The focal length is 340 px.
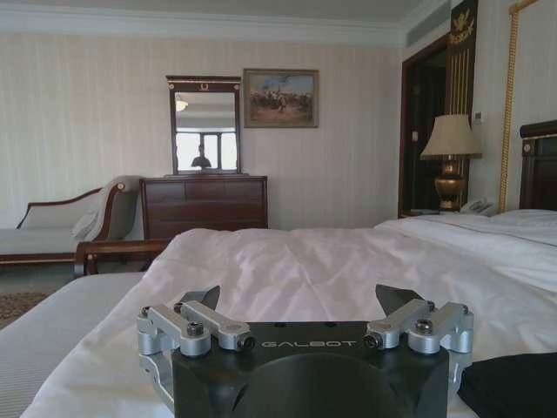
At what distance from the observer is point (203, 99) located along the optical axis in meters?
3.525

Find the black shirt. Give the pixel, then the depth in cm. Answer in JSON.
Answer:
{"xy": [513, 383], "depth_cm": 49.5}

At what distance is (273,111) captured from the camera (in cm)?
367.2

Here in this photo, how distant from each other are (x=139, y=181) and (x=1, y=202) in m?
1.542

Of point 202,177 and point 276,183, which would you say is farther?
point 276,183

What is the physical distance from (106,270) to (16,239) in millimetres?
739

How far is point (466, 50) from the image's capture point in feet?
8.988

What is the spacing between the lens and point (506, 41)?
2.357 metres

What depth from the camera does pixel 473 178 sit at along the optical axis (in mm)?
2731

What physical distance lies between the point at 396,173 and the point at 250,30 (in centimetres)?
223.5

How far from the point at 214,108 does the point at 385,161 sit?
6.531ft

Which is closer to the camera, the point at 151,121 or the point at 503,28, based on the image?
the point at 503,28

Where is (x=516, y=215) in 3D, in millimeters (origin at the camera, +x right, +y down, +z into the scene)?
(1303, 11, 1878)

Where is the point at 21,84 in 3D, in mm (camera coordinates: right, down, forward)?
(-2514, -1259, 3307)

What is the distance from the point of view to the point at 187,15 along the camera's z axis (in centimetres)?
340.2

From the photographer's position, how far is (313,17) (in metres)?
3.547

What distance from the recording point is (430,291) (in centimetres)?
86.0

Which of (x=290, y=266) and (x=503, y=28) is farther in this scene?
(x=503, y=28)
